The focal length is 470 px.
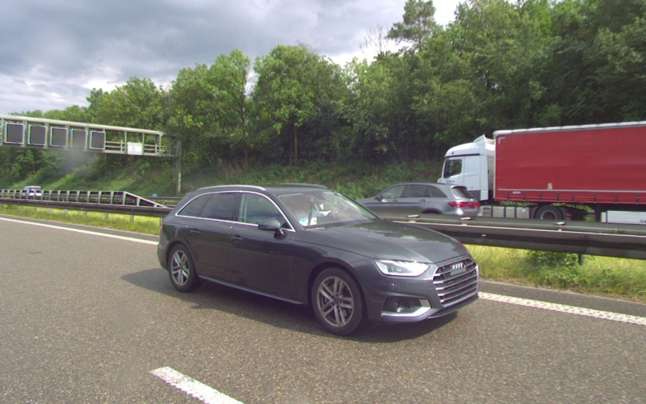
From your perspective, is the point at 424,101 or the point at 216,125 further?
the point at 216,125

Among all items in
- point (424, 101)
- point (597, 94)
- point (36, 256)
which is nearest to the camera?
point (36, 256)

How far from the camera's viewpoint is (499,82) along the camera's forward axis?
116 feet

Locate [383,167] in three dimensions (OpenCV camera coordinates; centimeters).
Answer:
(582, -327, 4469)

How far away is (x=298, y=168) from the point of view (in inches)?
2078

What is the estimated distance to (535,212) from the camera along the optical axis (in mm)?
11786

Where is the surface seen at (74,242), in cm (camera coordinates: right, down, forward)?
(-633, 99, 1209)

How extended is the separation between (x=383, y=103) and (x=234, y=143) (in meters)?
23.4

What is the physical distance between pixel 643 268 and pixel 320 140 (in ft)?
146

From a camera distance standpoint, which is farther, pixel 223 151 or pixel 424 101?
pixel 223 151

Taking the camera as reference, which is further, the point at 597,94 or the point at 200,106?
the point at 200,106

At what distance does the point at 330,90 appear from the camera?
51100 millimetres

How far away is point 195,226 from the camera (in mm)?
6021

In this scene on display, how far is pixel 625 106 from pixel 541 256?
102 feet

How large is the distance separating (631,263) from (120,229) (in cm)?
1367

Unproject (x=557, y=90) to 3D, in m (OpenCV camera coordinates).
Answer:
(17.65, -8.18, 34.50)

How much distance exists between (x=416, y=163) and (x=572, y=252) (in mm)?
34795

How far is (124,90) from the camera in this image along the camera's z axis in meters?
75.0

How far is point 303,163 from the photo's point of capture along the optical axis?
5068cm

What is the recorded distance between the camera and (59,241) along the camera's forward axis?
12.4 m

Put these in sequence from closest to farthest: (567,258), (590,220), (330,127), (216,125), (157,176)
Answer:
1. (567,258)
2. (590,220)
3. (330,127)
4. (216,125)
5. (157,176)

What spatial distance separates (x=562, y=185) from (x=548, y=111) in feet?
52.5

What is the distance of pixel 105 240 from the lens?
12241mm
